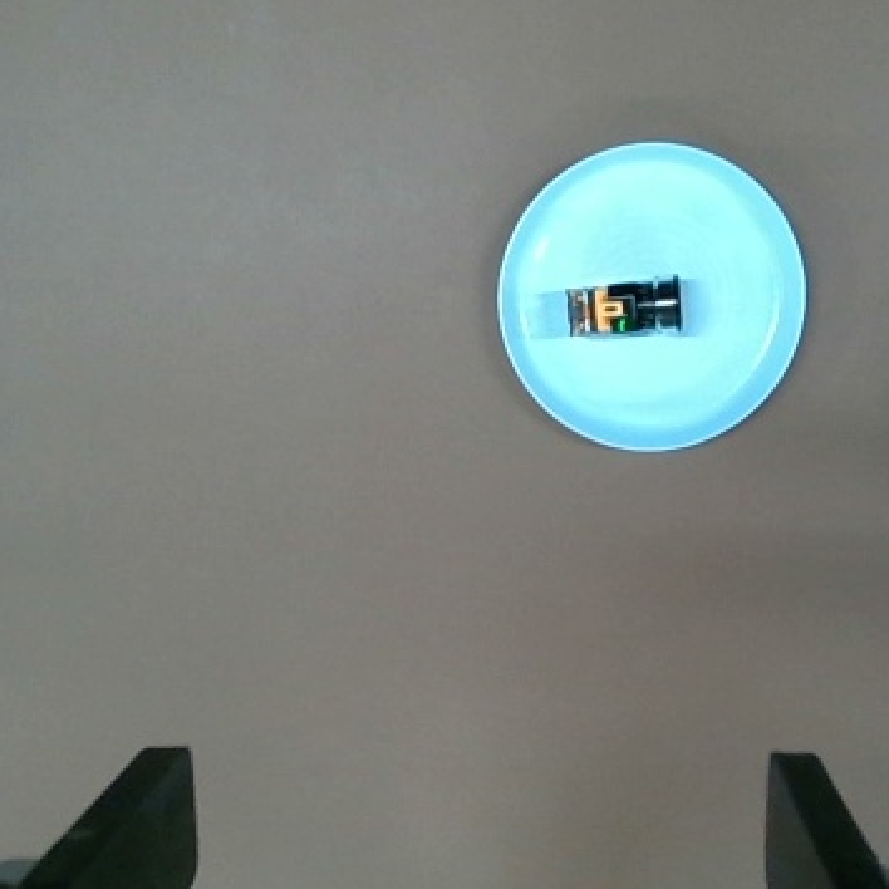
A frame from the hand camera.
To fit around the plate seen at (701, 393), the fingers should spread 19 cm.
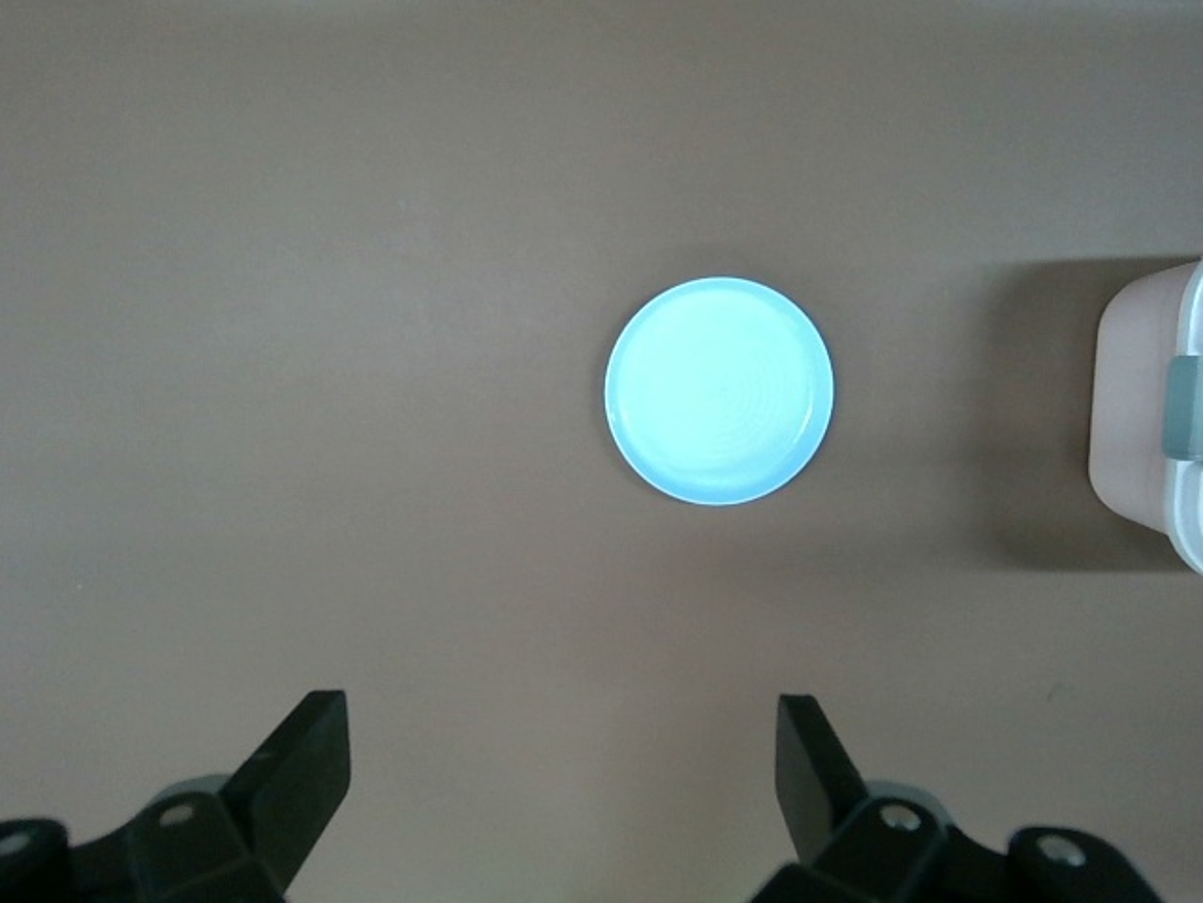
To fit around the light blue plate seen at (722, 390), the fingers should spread 19 cm.
